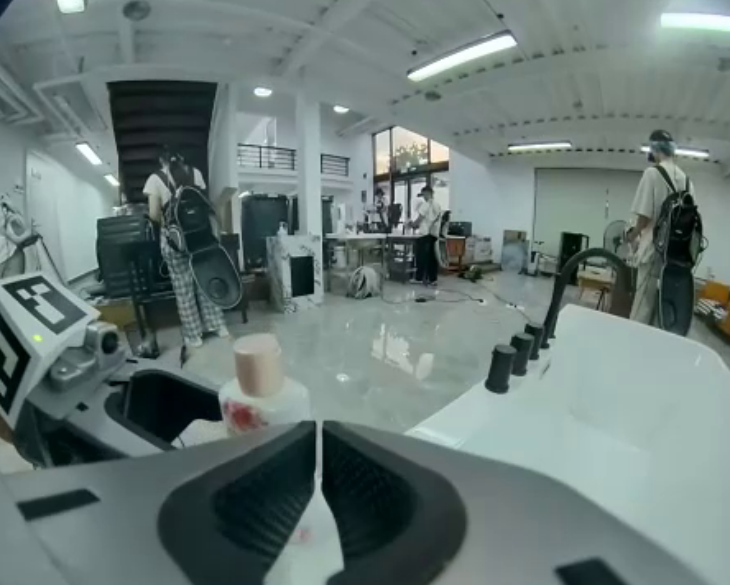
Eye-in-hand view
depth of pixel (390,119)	371.5 centimetres
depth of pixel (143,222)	198.5 centimetres
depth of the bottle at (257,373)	13.8 centimetres
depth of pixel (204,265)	162.7 centimetres
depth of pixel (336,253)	390.8 centimetres
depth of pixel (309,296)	286.1 centimetres
